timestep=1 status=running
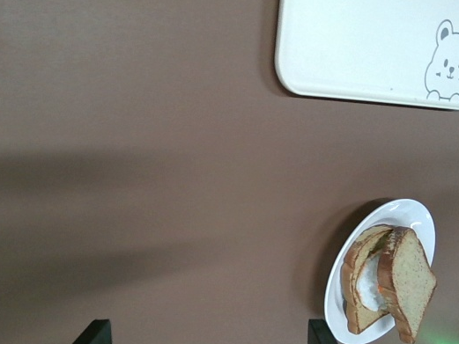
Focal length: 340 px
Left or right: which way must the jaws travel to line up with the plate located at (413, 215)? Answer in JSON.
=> {"estimate": "right"}
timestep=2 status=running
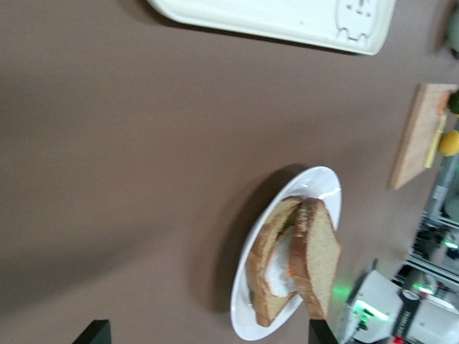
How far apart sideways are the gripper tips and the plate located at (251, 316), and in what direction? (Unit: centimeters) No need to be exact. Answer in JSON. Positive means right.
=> {"right_cm": 3}
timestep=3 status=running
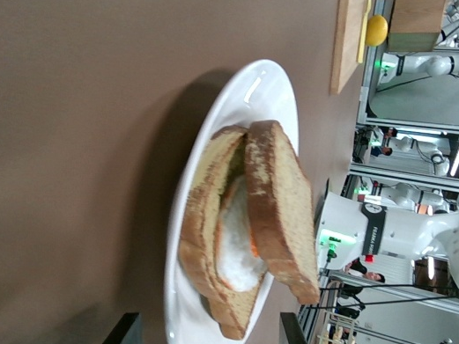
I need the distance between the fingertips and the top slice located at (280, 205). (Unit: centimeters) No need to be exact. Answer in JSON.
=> {"estimate_cm": 8}
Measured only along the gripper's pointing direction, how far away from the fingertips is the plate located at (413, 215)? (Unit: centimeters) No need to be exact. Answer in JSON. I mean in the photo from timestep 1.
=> {"estimate_cm": 32}
